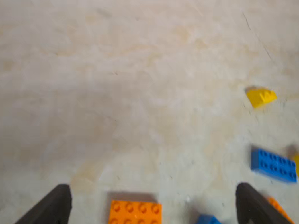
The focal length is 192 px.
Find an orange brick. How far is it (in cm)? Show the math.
Location: (135, 218)
Edge pixels: (108, 217), (161, 219)
Size in the image = √((161 - 108)² + (219 - 217)²) = 53 px
Actual size ≈ 6.4 cm
Distance from the camera = focal length · actual size / size in the image = 192 · 6.4 / 53 = 23.2 cm
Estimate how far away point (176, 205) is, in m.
0.261
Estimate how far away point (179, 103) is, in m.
0.335
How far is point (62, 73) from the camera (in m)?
0.318
